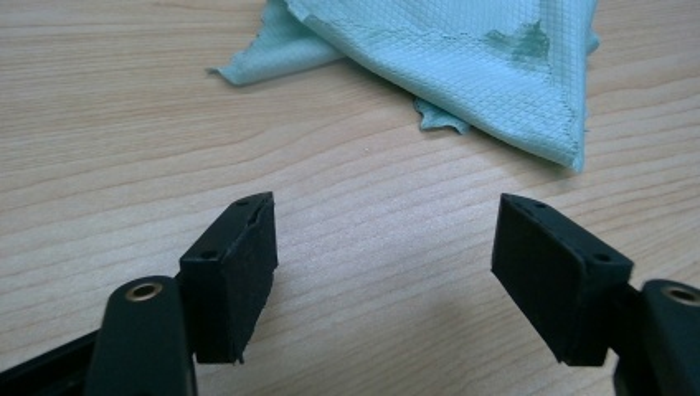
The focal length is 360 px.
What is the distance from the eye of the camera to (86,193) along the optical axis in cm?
12.0

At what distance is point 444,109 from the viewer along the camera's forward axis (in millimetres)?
157

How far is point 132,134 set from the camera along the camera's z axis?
0.442 ft

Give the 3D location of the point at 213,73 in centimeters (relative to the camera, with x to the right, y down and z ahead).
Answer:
(-6.0, -5.5, 15.7)

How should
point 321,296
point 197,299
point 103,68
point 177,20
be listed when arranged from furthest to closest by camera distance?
point 177,20
point 103,68
point 321,296
point 197,299

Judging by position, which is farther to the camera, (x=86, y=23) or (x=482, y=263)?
(x=86, y=23)

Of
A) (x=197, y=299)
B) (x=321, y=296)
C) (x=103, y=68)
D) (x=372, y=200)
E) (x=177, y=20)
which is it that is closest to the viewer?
(x=197, y=299)

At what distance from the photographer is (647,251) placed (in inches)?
5.20

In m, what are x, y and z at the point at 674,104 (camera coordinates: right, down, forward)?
(0.165, -0.048, 0.181)

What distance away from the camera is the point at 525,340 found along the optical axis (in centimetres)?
11.0

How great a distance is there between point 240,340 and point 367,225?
0.064 m

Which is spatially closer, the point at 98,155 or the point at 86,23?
the point at 98,155

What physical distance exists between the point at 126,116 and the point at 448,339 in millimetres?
142

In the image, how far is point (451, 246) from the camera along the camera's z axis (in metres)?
0.124

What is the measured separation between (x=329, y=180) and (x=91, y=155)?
8.6 cm

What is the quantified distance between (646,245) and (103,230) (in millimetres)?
191

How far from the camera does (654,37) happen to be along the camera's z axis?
0.701 ft

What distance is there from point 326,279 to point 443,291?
3.8cm

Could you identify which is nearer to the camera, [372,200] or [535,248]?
[535,248]

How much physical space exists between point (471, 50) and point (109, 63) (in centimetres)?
16.2

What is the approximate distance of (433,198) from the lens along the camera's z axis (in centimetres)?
13.4

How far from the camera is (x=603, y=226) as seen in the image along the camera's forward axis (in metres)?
0.136

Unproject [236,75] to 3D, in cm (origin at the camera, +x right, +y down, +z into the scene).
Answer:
(-4.8, -5.2, 15.2)
